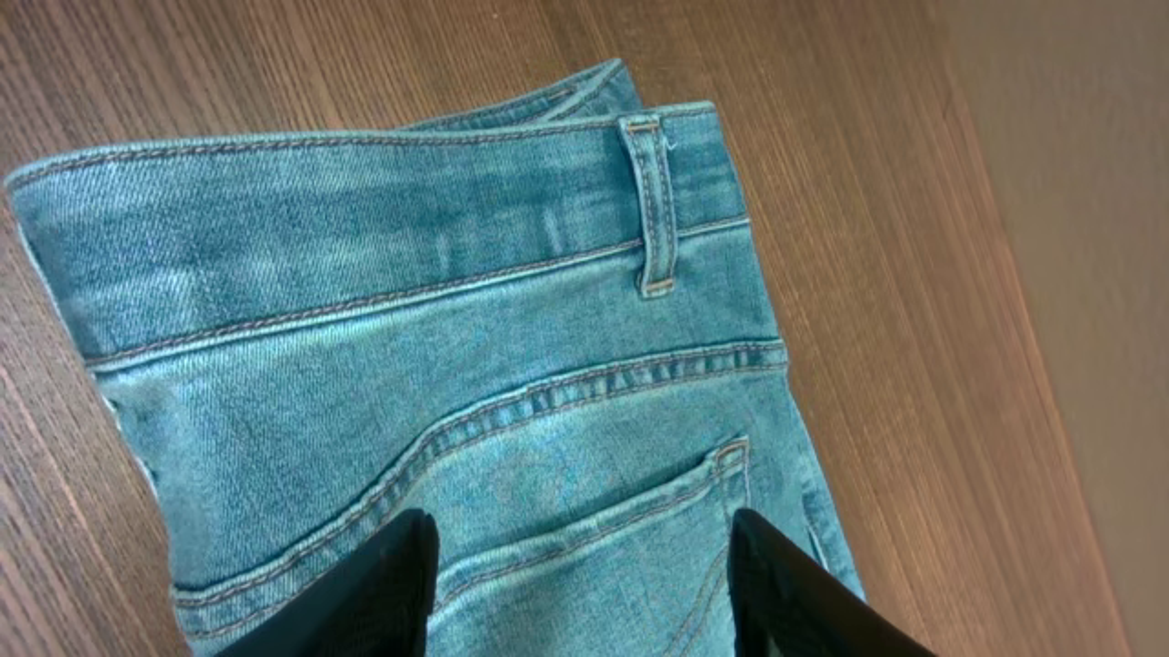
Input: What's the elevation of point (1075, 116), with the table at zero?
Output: 50 millimeters.
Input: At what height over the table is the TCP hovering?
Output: 100 millimeters.
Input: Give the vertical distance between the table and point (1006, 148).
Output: 15 millimeters.
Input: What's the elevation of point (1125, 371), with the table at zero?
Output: 40 millimeters.
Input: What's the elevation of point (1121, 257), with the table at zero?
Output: 52 millimeters.
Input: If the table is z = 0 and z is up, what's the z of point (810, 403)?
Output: 0 millimeters.
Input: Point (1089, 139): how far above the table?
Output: 53 millimeters.
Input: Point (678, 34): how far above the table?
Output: 0 millimeters.
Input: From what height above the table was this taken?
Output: 187 millimeters.
